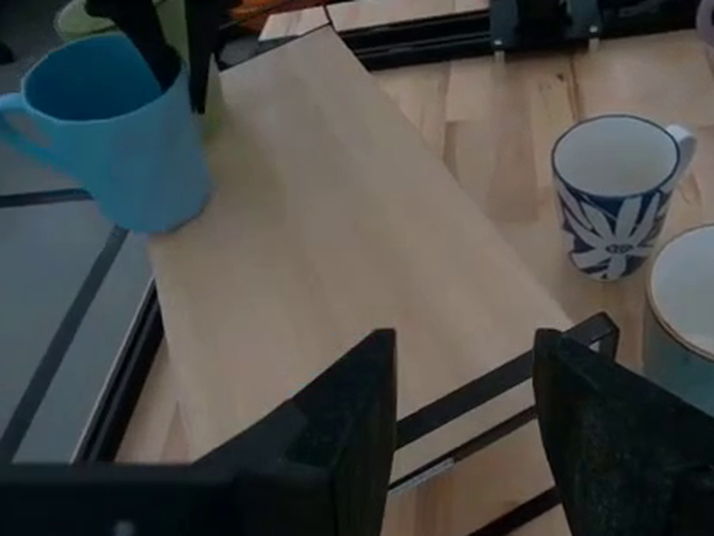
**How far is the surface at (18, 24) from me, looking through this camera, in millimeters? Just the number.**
3376

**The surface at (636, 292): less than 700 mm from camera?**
Yes.

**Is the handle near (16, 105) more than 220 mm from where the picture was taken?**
Yes.

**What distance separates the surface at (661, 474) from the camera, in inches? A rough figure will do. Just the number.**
2

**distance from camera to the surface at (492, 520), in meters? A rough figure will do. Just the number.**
0.36

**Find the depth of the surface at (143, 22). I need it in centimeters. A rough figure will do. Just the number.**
32

